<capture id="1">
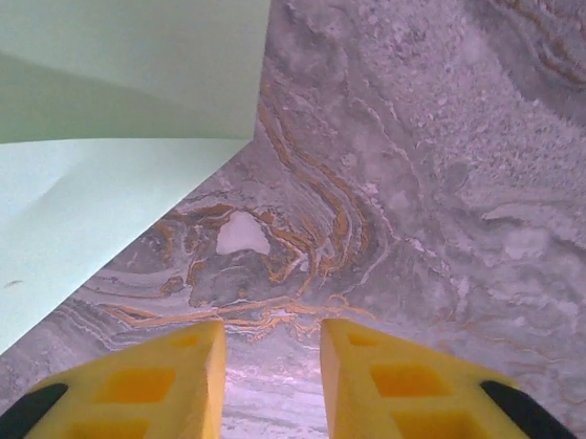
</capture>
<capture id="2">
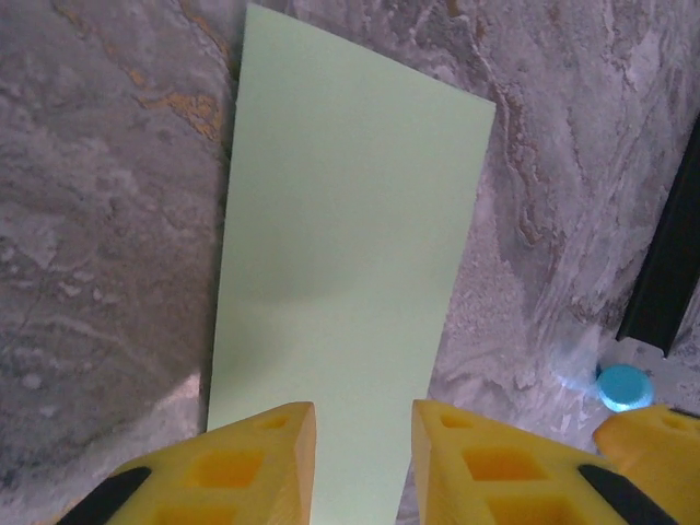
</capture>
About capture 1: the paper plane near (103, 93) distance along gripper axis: 8.0 centimeters
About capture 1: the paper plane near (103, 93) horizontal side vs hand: left
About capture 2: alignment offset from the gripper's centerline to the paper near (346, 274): 0.4 centimeters to the left, 1.8 centimeters up
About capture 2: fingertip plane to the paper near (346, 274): 3.7 centimeters
